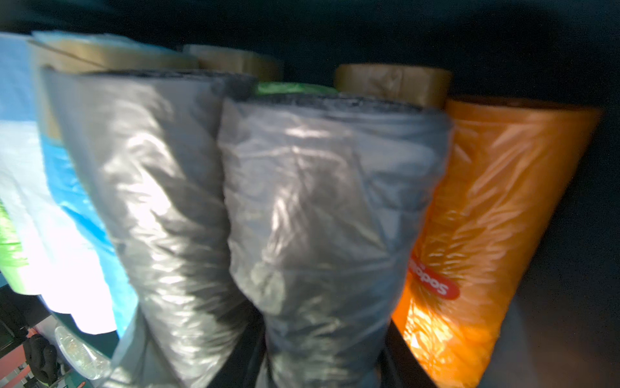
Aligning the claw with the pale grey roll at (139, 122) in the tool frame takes 43 millimeters left and 78 millimeters up.
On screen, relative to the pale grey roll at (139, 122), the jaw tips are lower.
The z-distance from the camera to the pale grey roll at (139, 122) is 49 millimeters.
